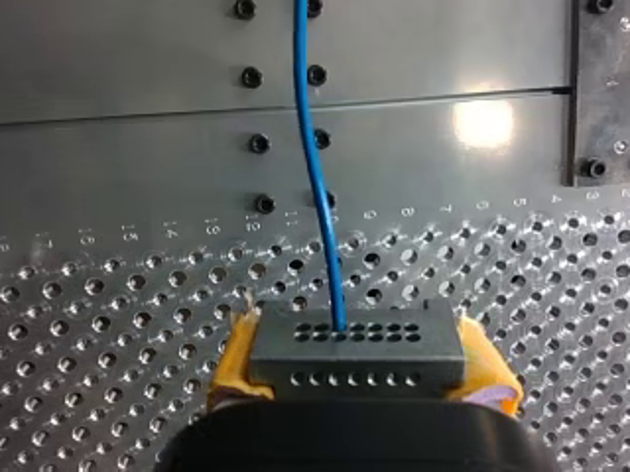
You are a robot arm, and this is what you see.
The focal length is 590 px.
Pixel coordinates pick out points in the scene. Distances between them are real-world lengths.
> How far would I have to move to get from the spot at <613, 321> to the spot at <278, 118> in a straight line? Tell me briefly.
Estimated: 8.6 inches.
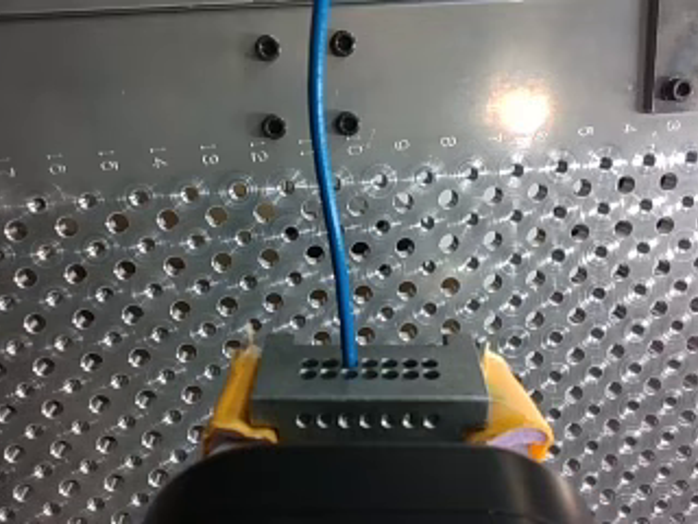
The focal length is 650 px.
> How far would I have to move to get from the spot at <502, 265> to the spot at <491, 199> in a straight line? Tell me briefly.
Estimated: 1.2 inches.
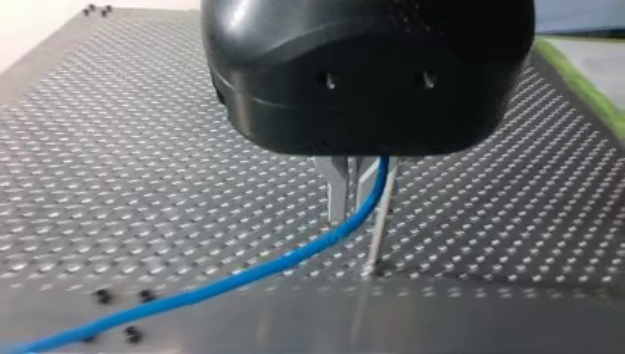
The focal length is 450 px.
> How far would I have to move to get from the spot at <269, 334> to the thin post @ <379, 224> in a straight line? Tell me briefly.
Estimated: 4.3 inches.
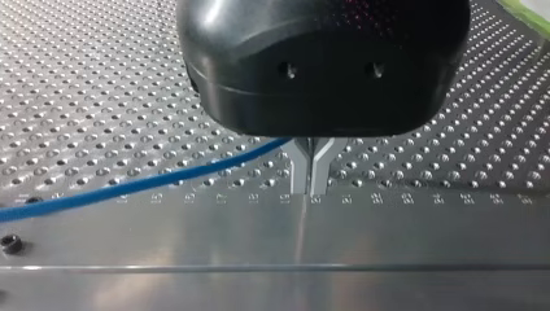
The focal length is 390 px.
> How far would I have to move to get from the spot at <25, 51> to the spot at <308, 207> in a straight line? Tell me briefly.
Estimated: 14.0 inches.
